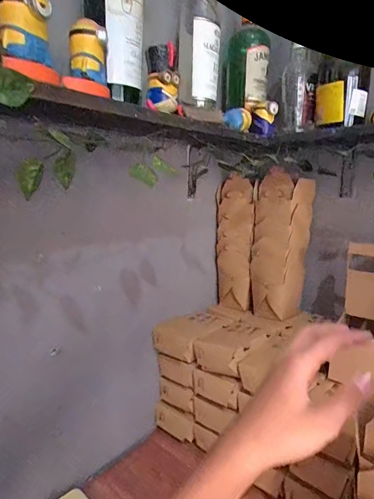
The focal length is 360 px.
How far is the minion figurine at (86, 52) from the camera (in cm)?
37.1
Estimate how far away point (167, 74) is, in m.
0.449
